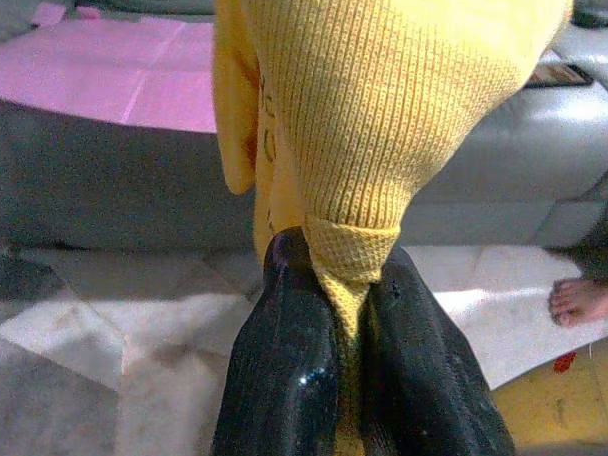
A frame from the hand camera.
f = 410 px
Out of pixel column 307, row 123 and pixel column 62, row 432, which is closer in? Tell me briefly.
Pixel column 307, row 123, it seems.
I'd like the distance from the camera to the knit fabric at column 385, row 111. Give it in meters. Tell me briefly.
Somewhere near 0.060 m.
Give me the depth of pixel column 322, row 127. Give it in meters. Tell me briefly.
Looks like 0.061 m.
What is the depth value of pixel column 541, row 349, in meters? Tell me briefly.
Around 0.838 m.
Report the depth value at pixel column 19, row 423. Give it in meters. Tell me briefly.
Looks like 0.693 m.
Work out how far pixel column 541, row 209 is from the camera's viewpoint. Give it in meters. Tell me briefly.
Roughly 0.849 m from the viewpoint.
